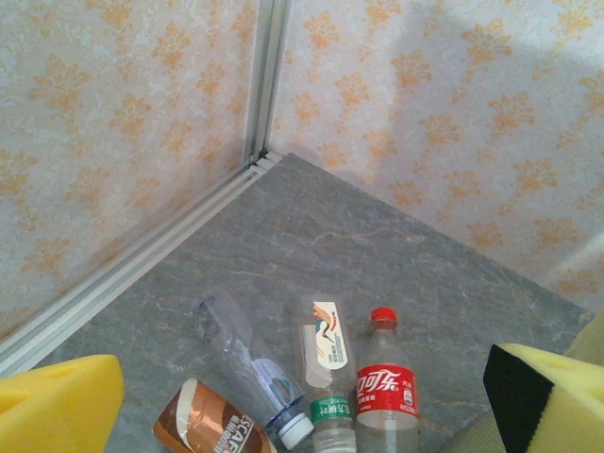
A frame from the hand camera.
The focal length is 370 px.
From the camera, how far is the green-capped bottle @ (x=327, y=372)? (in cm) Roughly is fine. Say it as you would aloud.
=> Thirty-seven centimetres.
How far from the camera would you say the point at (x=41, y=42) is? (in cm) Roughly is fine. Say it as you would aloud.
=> Thirty-one centimetres.
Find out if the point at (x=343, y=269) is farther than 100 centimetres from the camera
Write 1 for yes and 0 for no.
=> 0
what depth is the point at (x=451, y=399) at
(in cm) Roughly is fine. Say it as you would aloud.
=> Forty-three centimetres.
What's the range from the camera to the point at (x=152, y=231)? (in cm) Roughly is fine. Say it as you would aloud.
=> Fifty-five centimetres.
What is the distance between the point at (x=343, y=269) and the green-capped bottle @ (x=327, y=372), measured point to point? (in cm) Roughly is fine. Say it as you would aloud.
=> Nineteen centimetres.
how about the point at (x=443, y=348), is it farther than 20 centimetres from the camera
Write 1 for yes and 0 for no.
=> 1
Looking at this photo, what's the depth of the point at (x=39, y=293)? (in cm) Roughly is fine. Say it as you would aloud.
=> Forty-five centimetres.
